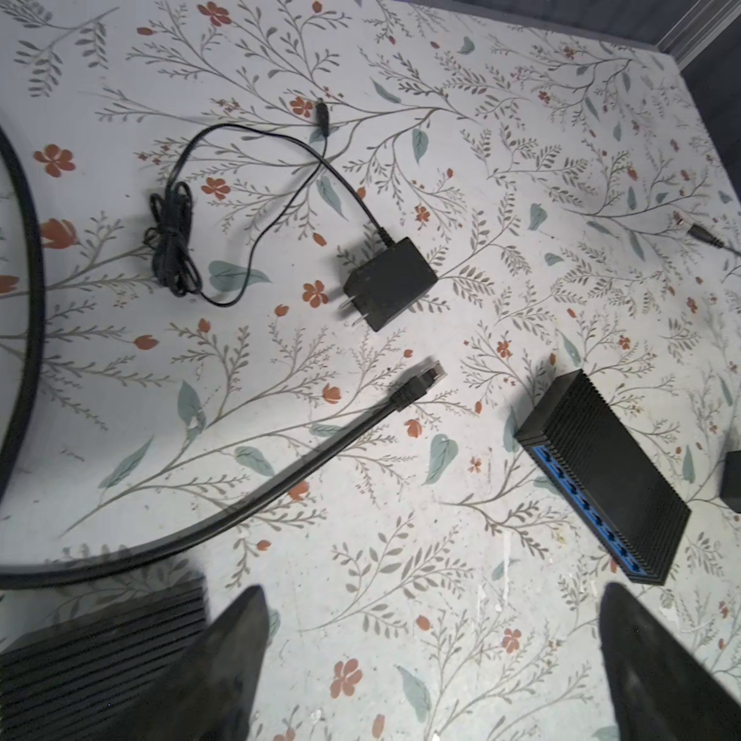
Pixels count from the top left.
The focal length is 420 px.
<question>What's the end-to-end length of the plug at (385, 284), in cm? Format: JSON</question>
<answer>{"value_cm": 5.4}</answer>
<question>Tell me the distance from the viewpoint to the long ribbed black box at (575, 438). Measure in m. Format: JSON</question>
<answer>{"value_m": 0.293}</answer>
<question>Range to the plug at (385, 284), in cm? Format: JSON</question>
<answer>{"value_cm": 25.7}</answer>
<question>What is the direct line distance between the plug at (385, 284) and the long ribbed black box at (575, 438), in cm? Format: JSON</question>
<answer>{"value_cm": 16.4}</answer>
